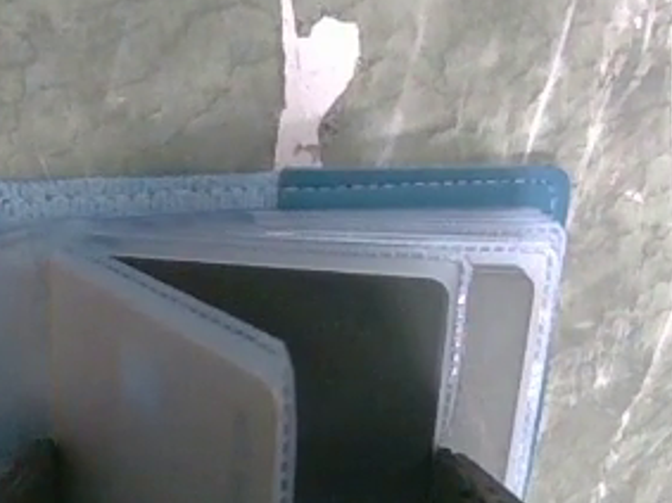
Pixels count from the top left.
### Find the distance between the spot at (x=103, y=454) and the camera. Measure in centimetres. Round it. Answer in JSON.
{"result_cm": 13}

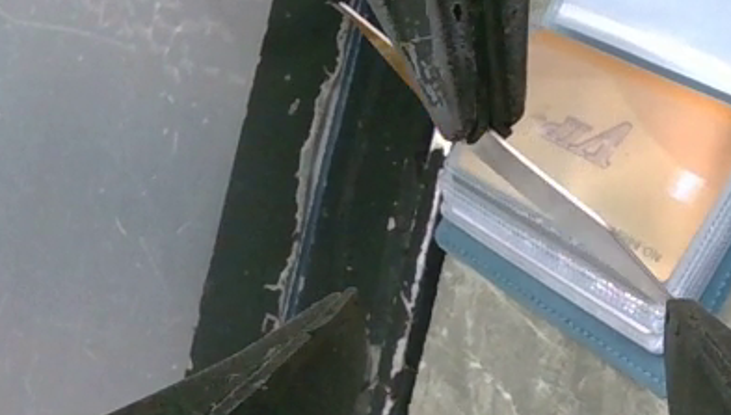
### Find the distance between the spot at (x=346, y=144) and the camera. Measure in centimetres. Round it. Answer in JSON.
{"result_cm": 34}

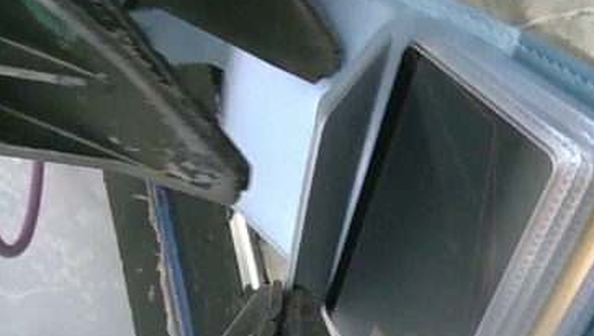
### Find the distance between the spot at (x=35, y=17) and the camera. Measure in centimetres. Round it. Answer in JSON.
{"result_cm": 15}

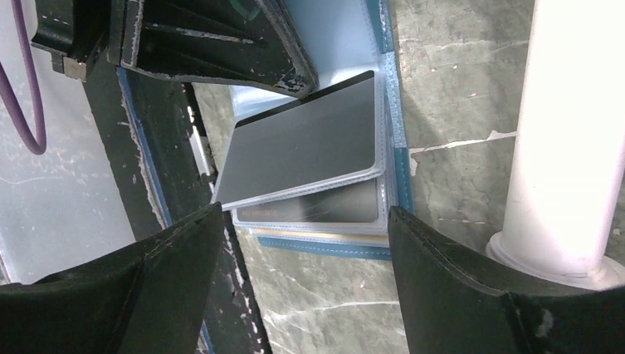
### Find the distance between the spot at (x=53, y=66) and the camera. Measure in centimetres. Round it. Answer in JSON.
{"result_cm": 12}

